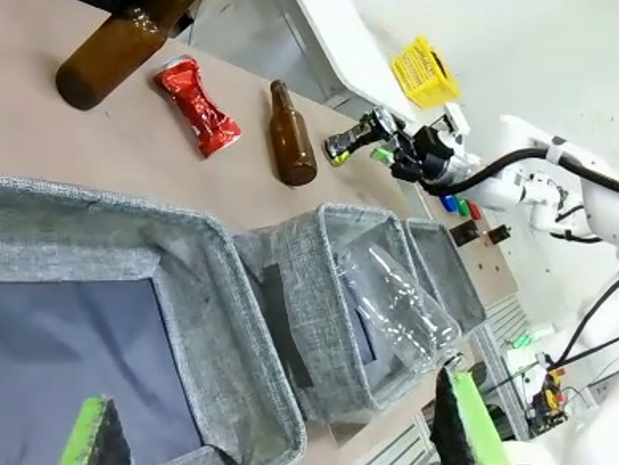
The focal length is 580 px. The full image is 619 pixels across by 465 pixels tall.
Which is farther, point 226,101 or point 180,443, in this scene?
point 226,101

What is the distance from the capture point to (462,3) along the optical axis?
2679 millimetres

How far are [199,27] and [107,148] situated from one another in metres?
2.085

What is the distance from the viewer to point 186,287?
50.2cm

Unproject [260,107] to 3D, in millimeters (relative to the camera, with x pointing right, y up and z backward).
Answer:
(-75, 194, -880)

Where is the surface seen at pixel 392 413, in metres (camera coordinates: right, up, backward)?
(0.118, -0.249, -0.770)

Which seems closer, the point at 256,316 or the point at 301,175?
the point at 256,316

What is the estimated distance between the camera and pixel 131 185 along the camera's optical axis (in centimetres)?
54.0

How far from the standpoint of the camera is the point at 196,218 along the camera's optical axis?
47.0cm

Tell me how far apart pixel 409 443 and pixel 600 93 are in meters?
2.998

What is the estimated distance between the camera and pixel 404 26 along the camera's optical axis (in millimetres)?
2677

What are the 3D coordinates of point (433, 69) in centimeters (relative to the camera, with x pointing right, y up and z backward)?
(53.6, 69.2, -236.5)

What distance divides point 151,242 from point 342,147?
1.881 feet

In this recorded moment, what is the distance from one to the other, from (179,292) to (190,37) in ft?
7.204

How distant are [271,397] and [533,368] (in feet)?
6.093

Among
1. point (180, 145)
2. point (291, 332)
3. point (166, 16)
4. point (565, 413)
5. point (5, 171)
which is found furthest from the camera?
point (565, 413)

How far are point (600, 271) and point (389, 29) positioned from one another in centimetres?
191.1

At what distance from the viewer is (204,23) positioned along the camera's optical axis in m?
2.412

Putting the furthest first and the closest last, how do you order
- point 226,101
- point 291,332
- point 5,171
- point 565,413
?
1. point 565,413
2. point 226,101
3. point 291,332
4. point 5,171

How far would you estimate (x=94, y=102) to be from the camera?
52.0 centimetres

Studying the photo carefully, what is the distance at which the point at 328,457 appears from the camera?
0.599m

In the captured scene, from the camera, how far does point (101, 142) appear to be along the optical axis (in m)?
0.527
